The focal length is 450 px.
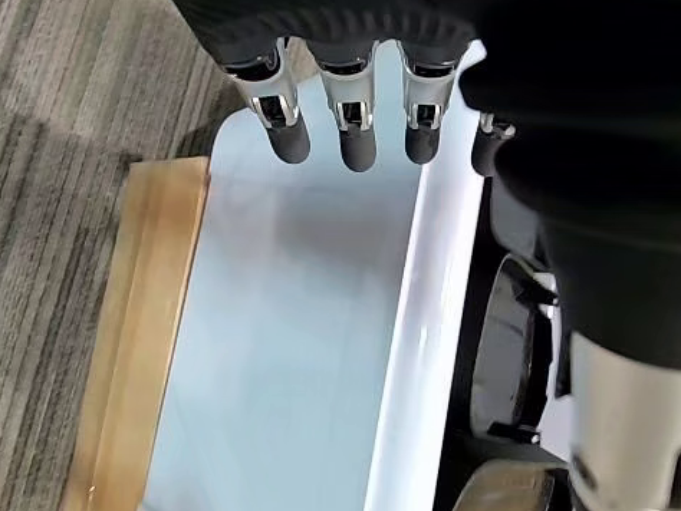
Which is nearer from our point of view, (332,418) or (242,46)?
(242,46)

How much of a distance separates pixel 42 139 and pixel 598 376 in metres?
0.55

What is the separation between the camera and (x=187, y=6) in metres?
0.07

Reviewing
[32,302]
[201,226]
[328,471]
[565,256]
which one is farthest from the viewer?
[32,302]

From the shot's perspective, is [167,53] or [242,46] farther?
[167,53]

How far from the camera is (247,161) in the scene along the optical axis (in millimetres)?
341

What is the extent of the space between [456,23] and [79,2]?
566mm

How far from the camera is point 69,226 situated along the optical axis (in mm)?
494

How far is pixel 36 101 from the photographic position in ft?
1.56

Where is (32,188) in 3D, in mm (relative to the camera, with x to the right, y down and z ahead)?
(-302, -66, 476)

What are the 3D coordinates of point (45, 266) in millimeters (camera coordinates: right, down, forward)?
(-295, 11, 484)

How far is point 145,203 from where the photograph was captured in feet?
1.55

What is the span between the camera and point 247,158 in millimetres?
342

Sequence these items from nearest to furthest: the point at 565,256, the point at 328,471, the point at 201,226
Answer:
the point at 565,256
the point at 328,471
the point at 201,226

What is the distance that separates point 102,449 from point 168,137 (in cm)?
34.0

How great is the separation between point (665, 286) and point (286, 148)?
0.375ft

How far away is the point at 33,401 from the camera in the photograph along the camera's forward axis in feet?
1.59

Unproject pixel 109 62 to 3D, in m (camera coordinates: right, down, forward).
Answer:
(-0.246, -0.208, 0.511)

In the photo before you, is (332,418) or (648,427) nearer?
(648,427)

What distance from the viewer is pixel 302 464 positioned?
22.9cm

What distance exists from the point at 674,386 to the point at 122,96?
0.57 m

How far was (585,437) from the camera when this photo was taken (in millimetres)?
77
